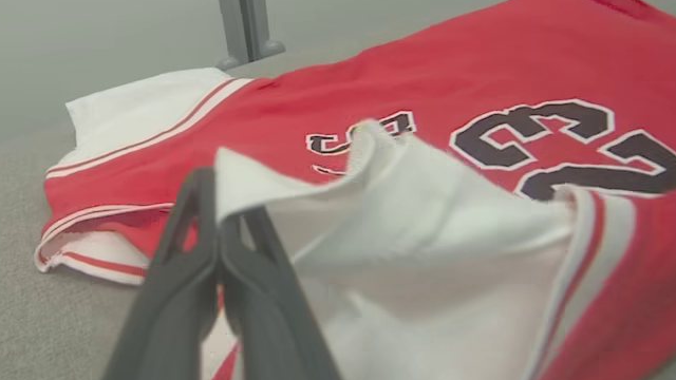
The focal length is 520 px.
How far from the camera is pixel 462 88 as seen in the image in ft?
1.047

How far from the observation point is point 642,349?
18.7 centimetres

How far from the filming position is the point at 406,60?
351mm

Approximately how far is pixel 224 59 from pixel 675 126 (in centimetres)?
56.0

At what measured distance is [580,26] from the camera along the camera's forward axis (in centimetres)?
34.8

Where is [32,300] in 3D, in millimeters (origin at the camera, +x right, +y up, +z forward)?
(-134, -50, 211)

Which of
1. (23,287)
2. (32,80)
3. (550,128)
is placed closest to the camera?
(23,287)

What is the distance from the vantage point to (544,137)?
27.7 cm

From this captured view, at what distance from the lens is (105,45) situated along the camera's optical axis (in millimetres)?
614

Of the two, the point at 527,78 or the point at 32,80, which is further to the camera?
the point at 32,80

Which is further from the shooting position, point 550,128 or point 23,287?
point 550,128

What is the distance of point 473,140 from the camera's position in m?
0.278

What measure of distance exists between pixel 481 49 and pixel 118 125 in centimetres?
23.7

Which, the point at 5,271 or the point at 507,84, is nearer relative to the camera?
the point at 5,271

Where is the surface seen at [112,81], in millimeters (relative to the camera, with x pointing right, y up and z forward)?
(-299, 144, 644)

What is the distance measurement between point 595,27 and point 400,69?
0.385 feet

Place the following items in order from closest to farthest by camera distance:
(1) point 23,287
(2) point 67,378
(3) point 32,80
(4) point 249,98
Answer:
(2) point 67,378
(1) point 23,287
(4) point 249,98
(3) point 32,80

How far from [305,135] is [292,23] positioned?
1.667 feet

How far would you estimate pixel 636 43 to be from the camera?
1.075ft

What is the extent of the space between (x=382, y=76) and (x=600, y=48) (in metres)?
0.124

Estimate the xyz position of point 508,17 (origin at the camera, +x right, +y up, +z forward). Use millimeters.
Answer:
(113, 117, 370)

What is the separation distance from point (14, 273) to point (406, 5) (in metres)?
0.724

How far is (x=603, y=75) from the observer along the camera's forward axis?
0.311 meters
